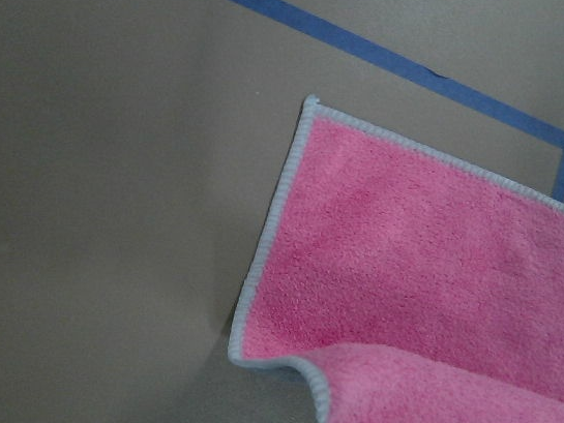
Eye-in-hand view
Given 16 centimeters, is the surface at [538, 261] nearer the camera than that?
Nope.
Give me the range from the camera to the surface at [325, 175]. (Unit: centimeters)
Approximately 23.2 centimeters.
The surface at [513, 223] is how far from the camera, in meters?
Approximately 0.263 meters.
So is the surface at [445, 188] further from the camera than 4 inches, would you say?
Yep.
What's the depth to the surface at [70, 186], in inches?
Approximately 8.1 inches.
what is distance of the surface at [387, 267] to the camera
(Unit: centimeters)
Approximately 24.3 centimeters.
